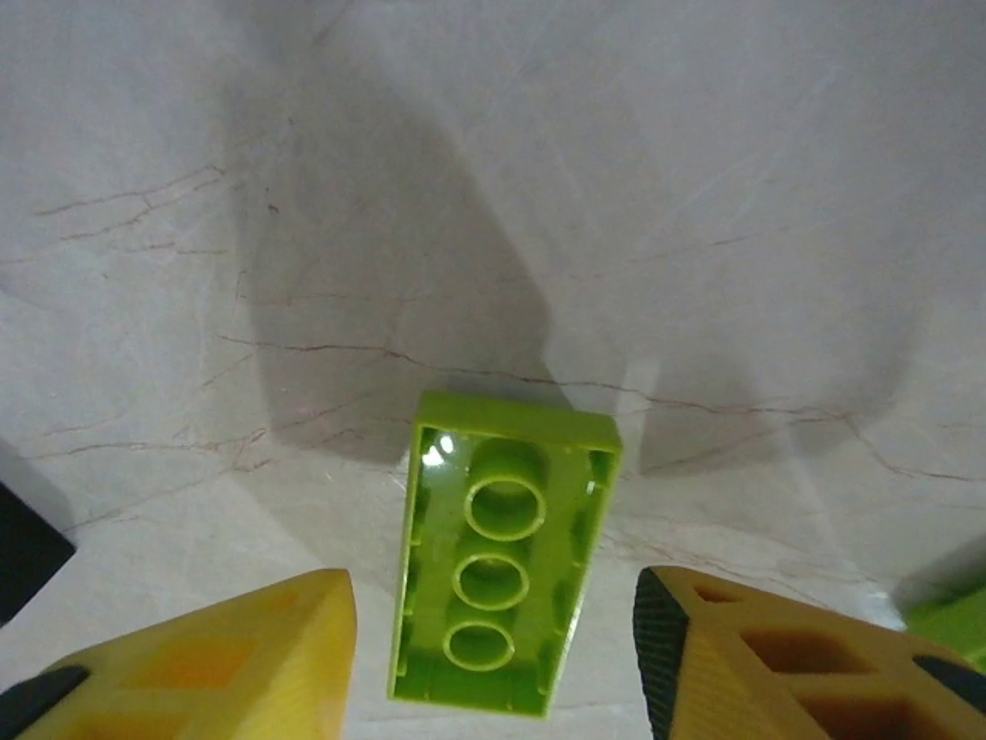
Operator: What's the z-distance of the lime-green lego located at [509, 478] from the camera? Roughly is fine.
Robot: 9 cm
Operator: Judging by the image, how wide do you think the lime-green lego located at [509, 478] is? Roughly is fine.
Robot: 3 cm
